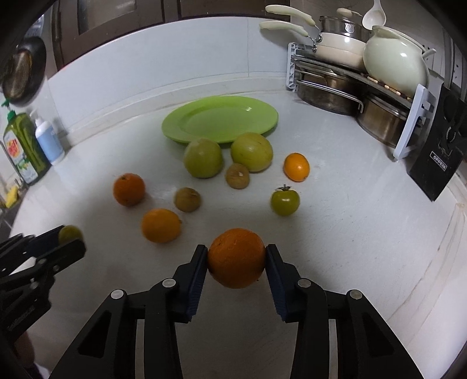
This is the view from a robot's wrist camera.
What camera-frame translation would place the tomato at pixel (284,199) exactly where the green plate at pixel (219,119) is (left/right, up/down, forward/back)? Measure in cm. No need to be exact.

8 cm to the left, 16 cm up, 16 cm forward

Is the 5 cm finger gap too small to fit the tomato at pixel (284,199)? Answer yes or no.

No

